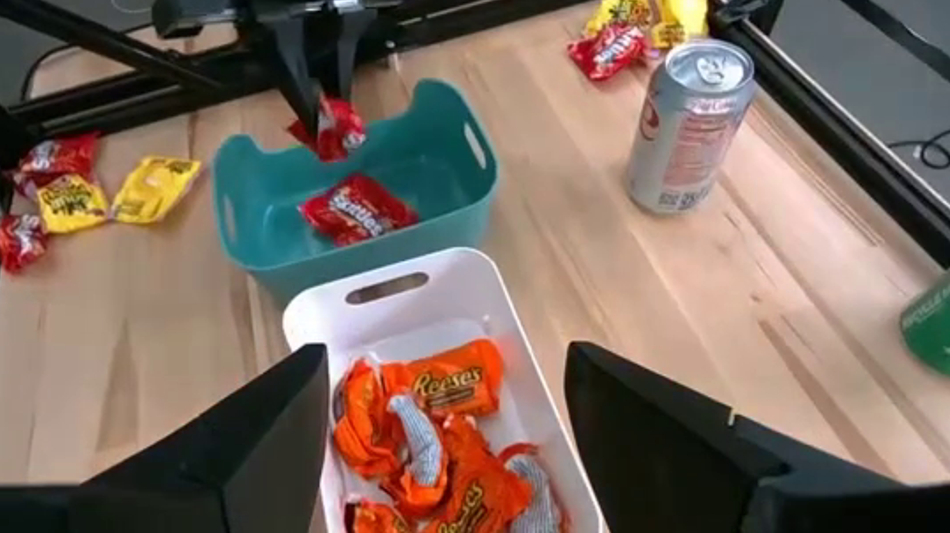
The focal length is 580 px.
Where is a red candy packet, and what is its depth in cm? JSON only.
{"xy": [357, 212], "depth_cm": 48.4}
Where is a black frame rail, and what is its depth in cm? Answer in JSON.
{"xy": [175, 83], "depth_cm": 59.9}
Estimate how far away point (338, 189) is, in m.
0.50
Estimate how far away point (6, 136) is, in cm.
58.7
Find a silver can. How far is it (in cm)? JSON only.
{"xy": [701, 83], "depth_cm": 37.0}
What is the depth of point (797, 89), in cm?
50.0
